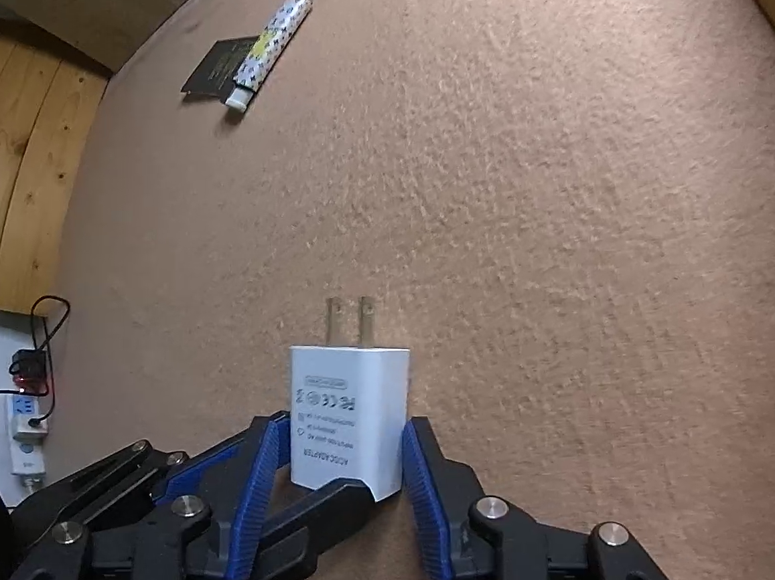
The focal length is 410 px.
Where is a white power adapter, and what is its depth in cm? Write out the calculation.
Pixel: (349, 393)
Edges: (291, 421), (404, 424)
Size in the image = √((404 − 291)² + (424 − 421)²) = 113 px
Actual size ≈ 3.5 cm
Depth = focal length × actual size / size in the image = 410 × 3.5 / 113 = 12.7 cm
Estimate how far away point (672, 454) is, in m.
0.079
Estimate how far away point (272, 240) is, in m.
0.182
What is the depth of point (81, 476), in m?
0.137
